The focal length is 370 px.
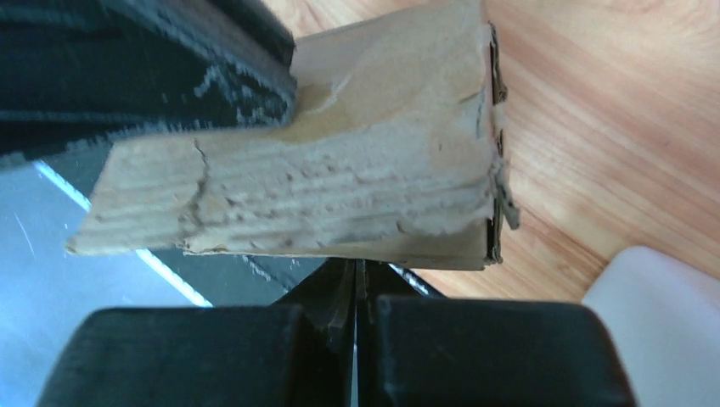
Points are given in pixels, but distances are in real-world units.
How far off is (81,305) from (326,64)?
14.10 inches

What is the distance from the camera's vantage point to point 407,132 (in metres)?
0.073

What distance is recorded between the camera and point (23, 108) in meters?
0.061

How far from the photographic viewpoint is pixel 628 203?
168 mm

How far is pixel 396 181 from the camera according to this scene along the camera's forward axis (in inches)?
2.83

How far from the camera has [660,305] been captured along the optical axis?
136 mm

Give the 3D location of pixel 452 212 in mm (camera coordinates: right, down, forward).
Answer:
(18, 2, 69)

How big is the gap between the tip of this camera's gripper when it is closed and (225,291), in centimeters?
14.8

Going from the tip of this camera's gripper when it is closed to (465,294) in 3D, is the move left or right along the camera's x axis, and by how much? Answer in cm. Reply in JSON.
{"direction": "right", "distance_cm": 6.8}

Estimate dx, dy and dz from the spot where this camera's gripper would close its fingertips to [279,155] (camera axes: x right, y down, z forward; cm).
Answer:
(-1.1, -2.8, -6.6)

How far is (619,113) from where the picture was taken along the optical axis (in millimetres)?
161

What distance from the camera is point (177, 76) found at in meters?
0.062

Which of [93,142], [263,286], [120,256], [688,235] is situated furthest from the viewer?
[120,256]

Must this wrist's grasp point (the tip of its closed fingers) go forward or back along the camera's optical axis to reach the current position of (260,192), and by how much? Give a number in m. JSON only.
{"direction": "back", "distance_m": 0.066}

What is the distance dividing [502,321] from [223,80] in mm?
59

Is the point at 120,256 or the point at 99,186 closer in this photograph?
the point at 99,186

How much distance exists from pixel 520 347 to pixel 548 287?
0.182 m

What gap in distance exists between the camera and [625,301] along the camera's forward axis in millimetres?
149

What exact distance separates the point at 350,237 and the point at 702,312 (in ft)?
0.443

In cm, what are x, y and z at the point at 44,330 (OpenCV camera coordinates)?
(-30.5, 12.6, 35.3)

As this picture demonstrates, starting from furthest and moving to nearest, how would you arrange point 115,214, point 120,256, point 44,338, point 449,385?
1. point 44,338
2. point 120,256
3. point 115,214
4. point 449,385

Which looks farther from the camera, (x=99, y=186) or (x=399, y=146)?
(x=99, y=186)

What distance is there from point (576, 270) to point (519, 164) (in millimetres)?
61

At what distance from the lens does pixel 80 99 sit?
6.2 cm

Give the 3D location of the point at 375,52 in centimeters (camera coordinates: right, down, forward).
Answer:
(0.4, -3.4, 8.4)

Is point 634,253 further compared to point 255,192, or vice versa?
point 634,253
